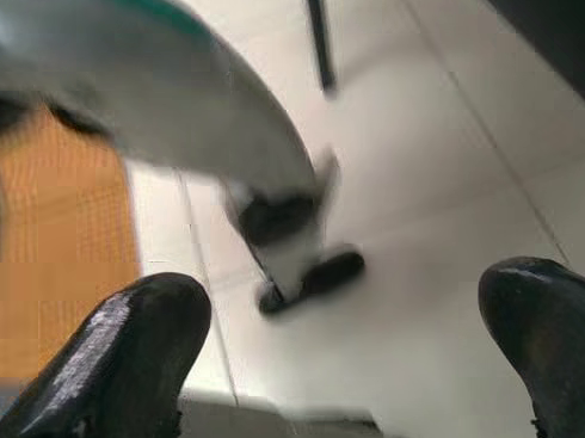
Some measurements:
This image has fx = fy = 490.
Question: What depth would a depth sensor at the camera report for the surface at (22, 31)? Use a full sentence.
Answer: The surface at (22, 31) lies at roughly 21.9 centimeters from the camera.

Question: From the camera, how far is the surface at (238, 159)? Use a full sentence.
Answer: Relative to the camera, the surface at (238, 159) sits at a depth of 34.4 centimeters.

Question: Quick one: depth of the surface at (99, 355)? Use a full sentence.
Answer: The z-distance from the camera to the surface at (99, 355) is 6.6 centimeters.

